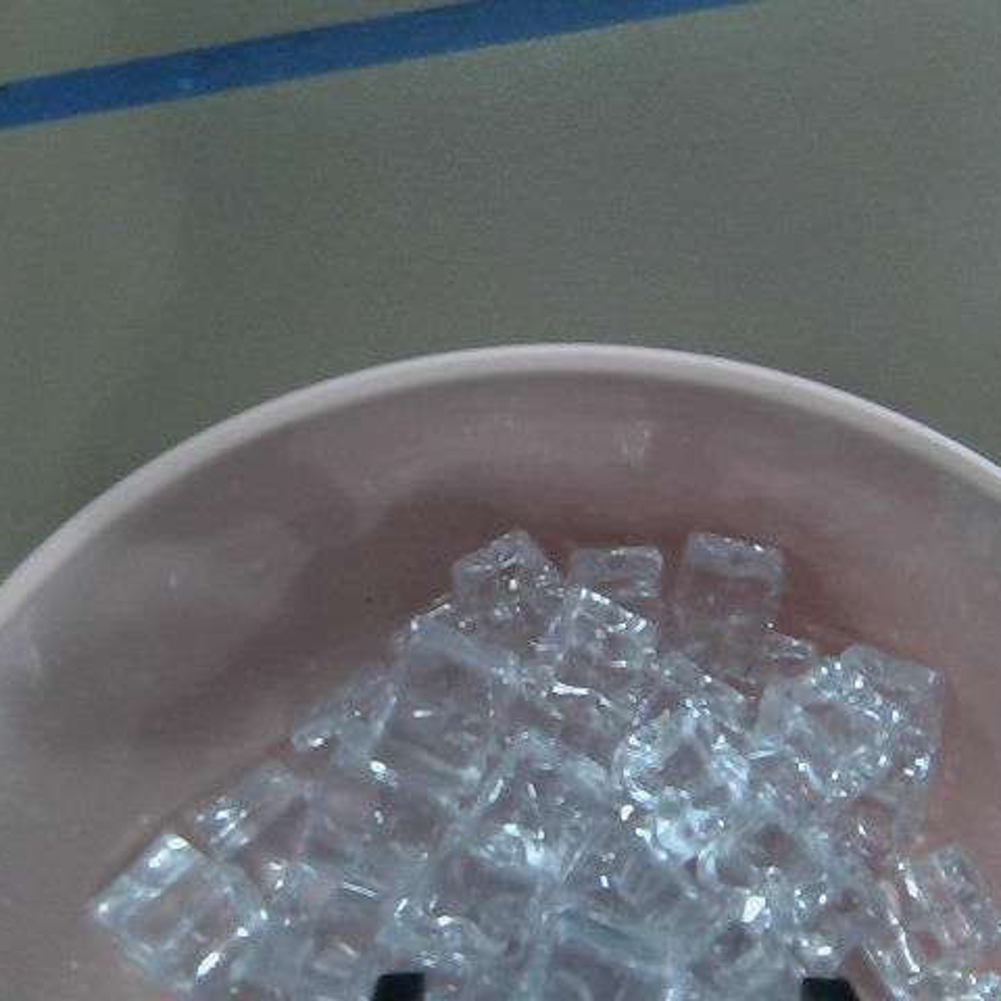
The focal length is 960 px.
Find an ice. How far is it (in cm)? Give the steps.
Pixel: (182, 912)
Edge pixels: (134, 865), (232, 963)
Apparent span = sqrt((232 - 134)^2 + (963 - 865)^2) = 139 px
True span ≈ 2.6 cm
Distance = focal length * true span / apparent span = 960 * 2.6 / 139 = 18.0 cm
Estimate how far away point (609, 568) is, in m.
0.190
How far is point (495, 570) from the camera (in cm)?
19.4
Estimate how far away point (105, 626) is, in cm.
14.4
